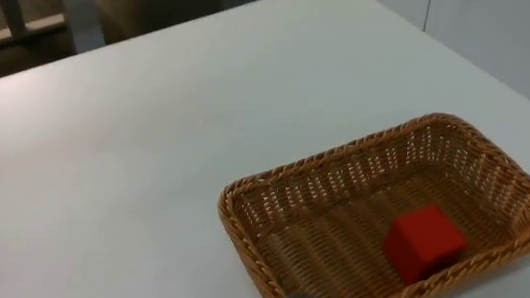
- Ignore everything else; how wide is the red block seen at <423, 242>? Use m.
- 0.068 m
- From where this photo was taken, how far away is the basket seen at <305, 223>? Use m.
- 0.606 m
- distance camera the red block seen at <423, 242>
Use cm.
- 52.6 cm
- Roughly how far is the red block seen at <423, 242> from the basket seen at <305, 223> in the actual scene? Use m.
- 0.131 m
